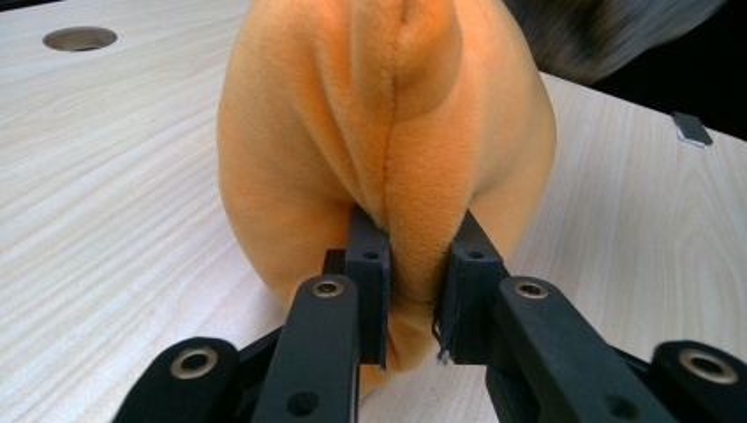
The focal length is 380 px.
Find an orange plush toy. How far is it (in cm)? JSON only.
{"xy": [384, 113], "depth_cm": 7.2}
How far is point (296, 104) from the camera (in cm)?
7.7
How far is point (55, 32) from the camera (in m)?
0.309
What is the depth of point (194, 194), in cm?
19.9
